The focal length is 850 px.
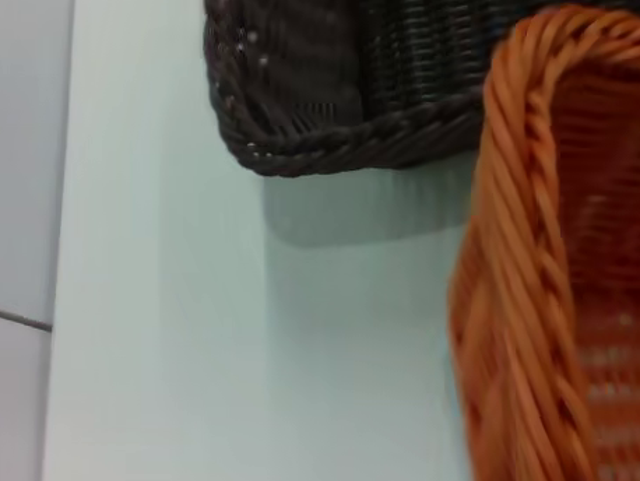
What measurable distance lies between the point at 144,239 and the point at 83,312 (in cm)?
5.6

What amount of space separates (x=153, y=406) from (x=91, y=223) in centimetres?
12.6

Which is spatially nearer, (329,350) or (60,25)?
(329,350)

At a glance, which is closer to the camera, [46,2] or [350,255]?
[350,255]

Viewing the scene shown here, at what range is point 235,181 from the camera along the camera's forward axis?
1.558ft

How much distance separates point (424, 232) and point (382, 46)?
10.4cm

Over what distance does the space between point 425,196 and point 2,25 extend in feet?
0.994

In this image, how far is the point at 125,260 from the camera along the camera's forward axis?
0.494 metres

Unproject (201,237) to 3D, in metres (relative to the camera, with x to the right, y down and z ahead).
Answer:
(-0.066, -0.002, 0.475)

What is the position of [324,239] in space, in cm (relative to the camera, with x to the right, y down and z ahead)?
(0.2, 0.0, 43.3)

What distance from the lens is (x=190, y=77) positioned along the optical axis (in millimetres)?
517

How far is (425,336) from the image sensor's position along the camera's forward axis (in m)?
0.391

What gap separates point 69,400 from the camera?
0.485 m

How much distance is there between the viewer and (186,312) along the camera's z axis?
1.519 ft

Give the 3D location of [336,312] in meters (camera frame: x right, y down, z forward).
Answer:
(0.008, 0.035, 0.418)

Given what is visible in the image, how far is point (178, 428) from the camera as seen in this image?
0.443 metres

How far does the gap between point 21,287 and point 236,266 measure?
139 millimetres

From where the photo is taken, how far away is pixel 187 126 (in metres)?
0.506

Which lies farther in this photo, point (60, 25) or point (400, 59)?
point (60, 25)

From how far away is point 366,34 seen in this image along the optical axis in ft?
1.470
